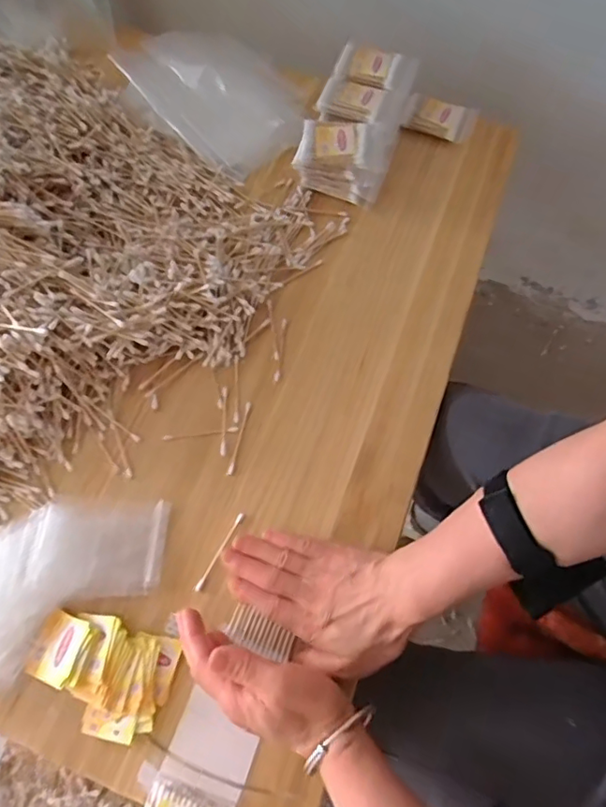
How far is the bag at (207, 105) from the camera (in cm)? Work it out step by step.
Edge pixels: (153, 36), (275, 159)
Real size ≈ 20.1 cm
Size in pixels = √((275 - 153)² + (159 - 36)²) = 173 px
Focal length ≈ 540 px
Distance from the camera = focal length · real size / size in pixels = 540 · 20.1 / 173 = 62.7 cm
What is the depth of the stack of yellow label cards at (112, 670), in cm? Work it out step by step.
Edge pixels: (32, 651), (167, 699)
Real size ≈ 10.9 cm
Size in pixels = √((167 - 32)² + (699 - 651)²) = 143 px
Distance from the camera = focal length · real size / size in pixels = 540 · 10.9 / 143 = 41.2 cm
